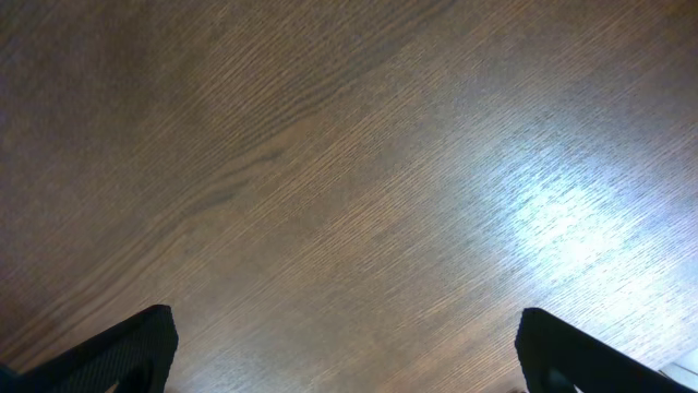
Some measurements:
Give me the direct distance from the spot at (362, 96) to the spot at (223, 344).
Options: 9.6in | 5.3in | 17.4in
9.6in
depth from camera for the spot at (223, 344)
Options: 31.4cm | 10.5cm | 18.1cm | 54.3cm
31.4cm
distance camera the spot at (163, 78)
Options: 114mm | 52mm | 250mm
250mm
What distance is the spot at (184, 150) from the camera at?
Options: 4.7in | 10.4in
10.4in
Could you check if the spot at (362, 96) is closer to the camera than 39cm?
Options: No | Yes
Yes
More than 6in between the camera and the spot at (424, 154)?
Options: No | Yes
Yes
